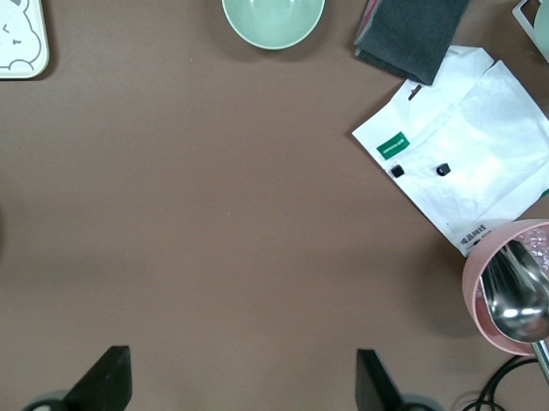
1. the depth at point (394, 323)?
61.2 cm
2. the depth at point (546, 247)?
55.8 cm
3. the depth at point (284, 36)?
48.2 cm
4. the depth at point (442, 68)?
51.7 cm
5. the depth at point (372, 204)?
56.3 cm
6. the depth at point (141, 212)?
55.3 cm
